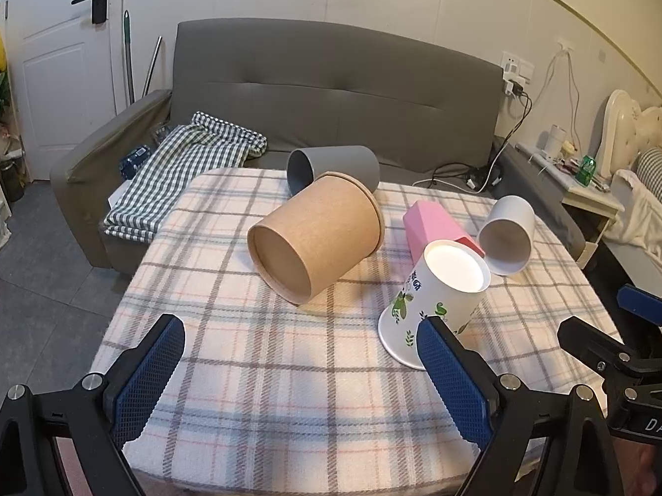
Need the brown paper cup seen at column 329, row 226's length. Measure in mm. 116
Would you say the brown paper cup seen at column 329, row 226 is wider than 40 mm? yes
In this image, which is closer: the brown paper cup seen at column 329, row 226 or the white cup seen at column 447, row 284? white cup
